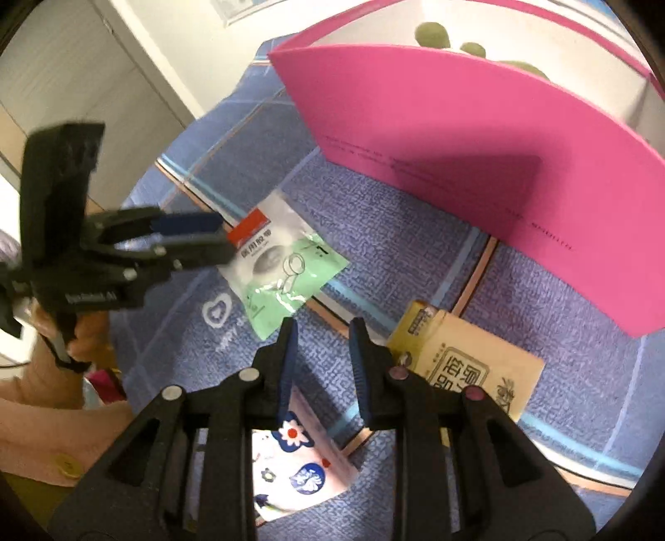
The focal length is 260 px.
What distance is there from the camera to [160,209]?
0.173 m

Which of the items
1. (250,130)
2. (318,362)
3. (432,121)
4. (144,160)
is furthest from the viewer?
(144,160)

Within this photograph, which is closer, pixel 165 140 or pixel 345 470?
pixel 345 470

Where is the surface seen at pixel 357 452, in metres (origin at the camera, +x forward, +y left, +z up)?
(0.101, -0.017, -0.095)

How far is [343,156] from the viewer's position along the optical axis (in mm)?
175

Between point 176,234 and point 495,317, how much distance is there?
0.221 m

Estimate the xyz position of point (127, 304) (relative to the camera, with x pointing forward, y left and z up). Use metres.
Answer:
(0.095, 0.092, -0.020)

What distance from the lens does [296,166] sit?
0.671 ft

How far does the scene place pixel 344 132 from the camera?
147 mm

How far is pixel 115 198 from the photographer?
985 mm

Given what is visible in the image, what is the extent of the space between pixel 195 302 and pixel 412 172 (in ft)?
0.564

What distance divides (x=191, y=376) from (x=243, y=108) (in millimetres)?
333

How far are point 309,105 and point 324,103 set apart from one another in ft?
0.049

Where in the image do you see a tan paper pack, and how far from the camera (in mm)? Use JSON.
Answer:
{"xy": [469, 366], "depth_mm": 87}

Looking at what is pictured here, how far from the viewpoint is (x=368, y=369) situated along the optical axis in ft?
0.273

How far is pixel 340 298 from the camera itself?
0.143m

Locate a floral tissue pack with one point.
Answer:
(299, 465)

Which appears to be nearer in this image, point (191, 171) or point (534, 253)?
point (534, 253)

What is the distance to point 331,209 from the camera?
173 millimetres
